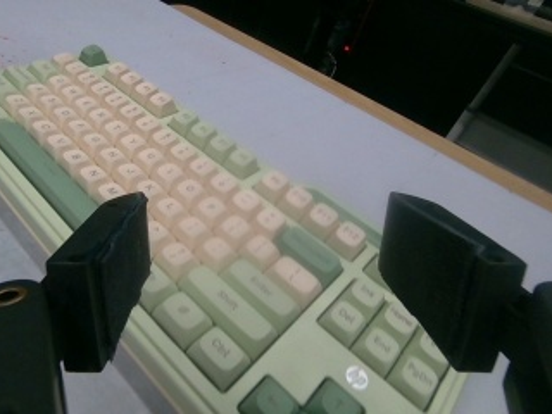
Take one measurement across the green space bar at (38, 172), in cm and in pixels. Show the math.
Real size: about 1.8 cm
Endpoints: (31, 180), (53, 159)
Size in the image = sqrt((53 - 31)^2 + (180 - 159)^2) = 30 px
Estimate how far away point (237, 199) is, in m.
0.222
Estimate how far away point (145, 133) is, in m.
0.257
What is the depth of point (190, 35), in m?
0.513
